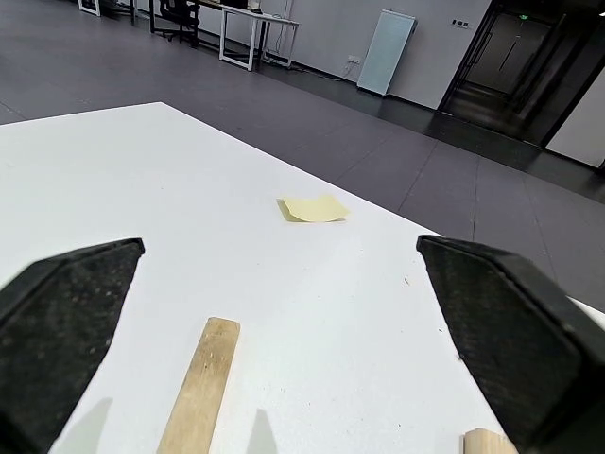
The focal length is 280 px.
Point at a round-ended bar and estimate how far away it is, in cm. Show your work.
Position in the image: (200, 388)
Edges: (182, 383), (222, 396)
Apparent span = sqrt((222 - 182)**2 + (396 - 383)**2) = 42 px
True span ~ 2.5 cm
Distance from the camera = focal length * true span / apparent span = 280 * 2.5 / 42 = 16.7 cm
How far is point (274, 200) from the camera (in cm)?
37.9
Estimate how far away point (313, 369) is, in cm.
20.4
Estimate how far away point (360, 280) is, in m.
0.292
